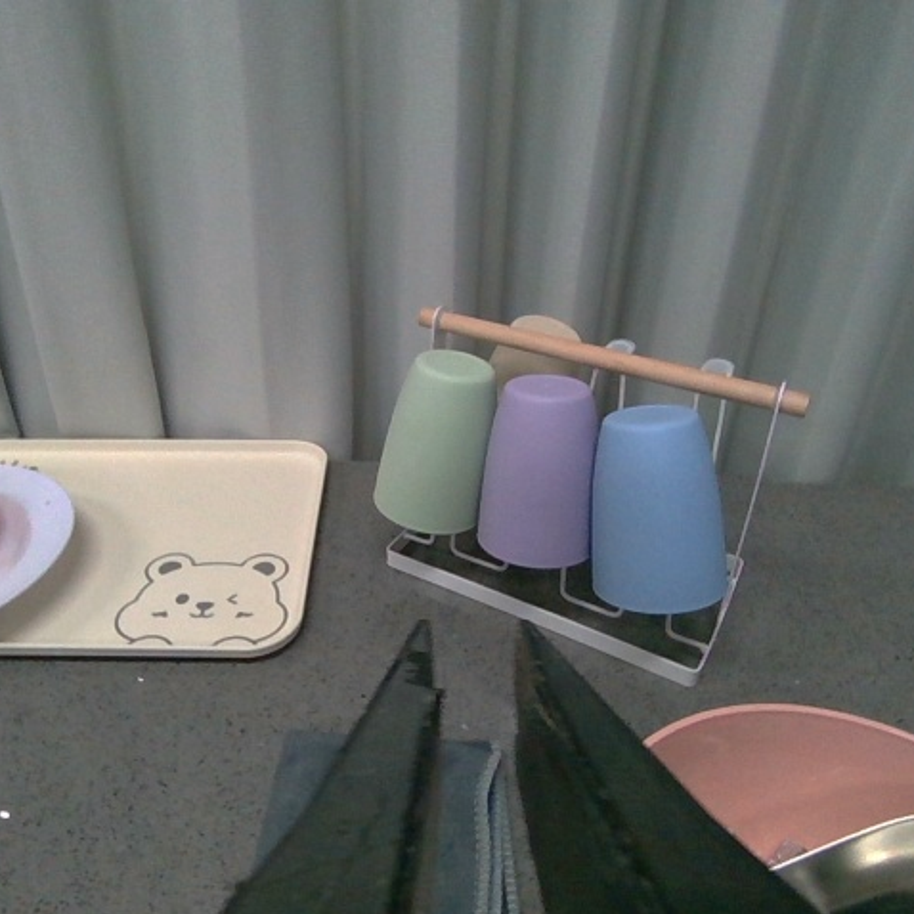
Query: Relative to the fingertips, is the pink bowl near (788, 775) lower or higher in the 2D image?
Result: The pink bowl near (788, 775) is lower in the 2D image.
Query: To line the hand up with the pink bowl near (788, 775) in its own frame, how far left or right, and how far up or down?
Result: Go 16.7cm right and 21.6cm down.
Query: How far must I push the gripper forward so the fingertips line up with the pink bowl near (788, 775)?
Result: I'd say 14.7cm.
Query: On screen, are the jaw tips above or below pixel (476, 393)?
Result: In the picture, the jaw tips are below pixel (476, 393).
